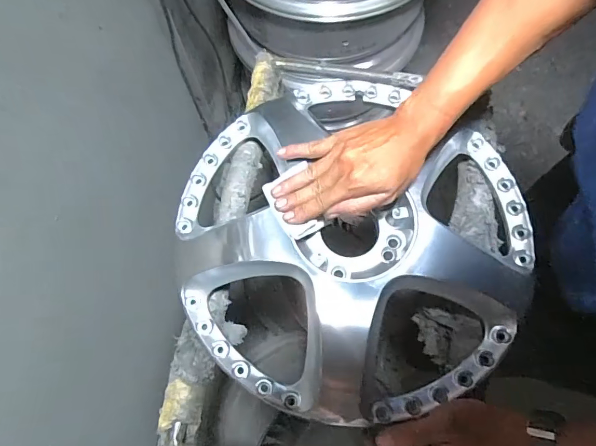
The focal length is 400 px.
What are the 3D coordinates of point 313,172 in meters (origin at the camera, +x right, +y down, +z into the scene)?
(0.017, -0.055, 0.446)

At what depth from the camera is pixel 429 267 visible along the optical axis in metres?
0.43

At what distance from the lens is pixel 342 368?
474 millimetres

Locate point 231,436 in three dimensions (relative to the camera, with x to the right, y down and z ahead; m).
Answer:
(-0.129, 0.415, 0.784)

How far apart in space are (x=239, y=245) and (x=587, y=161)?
0.46 m

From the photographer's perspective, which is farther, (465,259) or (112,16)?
(112,16)

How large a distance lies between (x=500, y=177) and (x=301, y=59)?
1.675 feet

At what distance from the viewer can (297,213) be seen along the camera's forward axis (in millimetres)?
441

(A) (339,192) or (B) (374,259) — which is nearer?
(A) (339,192)

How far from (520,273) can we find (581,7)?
0.26 meters

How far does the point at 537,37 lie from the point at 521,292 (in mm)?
268

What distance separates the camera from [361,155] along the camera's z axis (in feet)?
1.33

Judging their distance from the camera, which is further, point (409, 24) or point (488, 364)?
point (409, 24)

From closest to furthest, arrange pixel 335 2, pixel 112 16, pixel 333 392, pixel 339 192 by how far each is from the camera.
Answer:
1. pixel 339 192
2. pixel 333 392
3. pixel 112 16
4. pixel 335 2

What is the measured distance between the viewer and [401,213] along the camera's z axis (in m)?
0.47

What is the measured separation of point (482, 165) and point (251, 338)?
0.57 m

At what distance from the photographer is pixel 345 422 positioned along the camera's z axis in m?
0.44

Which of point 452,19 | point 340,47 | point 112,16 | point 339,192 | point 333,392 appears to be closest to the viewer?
point 339,192

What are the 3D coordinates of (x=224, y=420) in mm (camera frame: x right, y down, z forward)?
(-146, 389, 796)

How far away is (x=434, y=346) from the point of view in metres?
0.47

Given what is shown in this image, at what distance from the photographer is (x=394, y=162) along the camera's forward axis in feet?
1.32

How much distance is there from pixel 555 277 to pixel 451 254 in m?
0.21

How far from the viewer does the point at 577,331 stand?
48.3 centimetres
